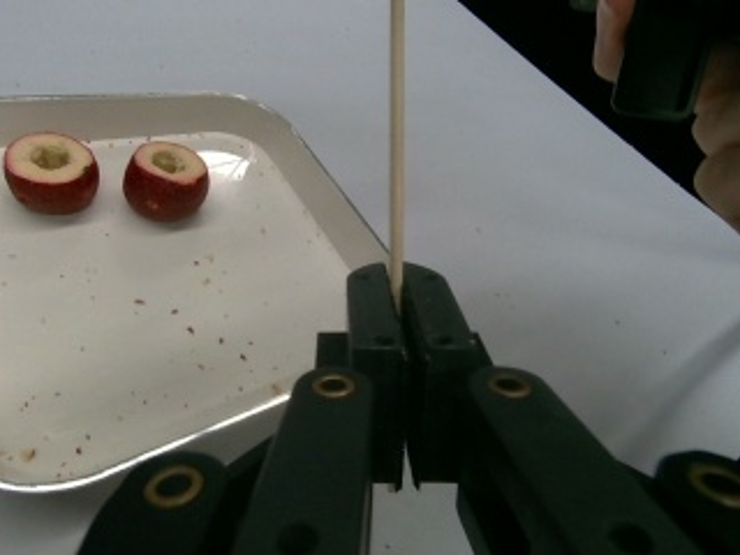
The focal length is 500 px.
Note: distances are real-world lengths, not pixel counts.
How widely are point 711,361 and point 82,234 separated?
303 mm

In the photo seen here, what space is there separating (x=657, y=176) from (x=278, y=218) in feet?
1.10

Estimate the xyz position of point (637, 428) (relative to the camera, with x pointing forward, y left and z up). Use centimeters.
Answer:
(21.9, -11.3, -6.4)

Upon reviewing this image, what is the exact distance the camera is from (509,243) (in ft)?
0.90

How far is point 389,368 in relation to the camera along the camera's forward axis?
77mm

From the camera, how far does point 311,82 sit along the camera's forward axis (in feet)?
1.01

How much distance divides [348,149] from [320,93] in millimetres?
52

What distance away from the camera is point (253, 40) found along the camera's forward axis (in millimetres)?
315

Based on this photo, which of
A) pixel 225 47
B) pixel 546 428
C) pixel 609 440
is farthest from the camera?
pixel 225 47

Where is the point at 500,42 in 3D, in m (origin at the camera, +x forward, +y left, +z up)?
(0.490, -0.125, 0.227)

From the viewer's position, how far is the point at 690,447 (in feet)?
0.73

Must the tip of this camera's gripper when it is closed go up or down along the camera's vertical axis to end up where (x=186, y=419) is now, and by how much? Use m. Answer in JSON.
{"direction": "down", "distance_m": 0.035}

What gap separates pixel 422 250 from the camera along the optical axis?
24.3cm

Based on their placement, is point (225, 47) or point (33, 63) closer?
point (33, 63)

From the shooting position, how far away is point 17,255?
15.8cm

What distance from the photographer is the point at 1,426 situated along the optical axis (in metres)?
0.13

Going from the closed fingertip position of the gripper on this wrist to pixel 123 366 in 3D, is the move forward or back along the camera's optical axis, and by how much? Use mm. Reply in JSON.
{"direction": "forward", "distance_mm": 35}

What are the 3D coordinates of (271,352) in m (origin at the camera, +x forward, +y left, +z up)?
(0.172, 0.034, -0.026)

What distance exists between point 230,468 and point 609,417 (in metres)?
0.20

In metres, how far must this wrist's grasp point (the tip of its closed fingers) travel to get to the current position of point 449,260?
0.14

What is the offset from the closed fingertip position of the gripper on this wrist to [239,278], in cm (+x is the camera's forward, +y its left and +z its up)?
(7.2, 5.2, 0.7)

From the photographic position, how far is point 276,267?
0.20 metres

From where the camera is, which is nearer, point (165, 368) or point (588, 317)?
point (165, 368)

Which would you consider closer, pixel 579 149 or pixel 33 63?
pixel 33 63

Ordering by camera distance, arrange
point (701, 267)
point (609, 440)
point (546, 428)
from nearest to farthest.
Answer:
1. point (546, 428)
2. point (609, 440)
3. point (701, 267)

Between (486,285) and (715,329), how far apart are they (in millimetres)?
151

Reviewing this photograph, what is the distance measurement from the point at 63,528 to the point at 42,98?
15.6 centimetres
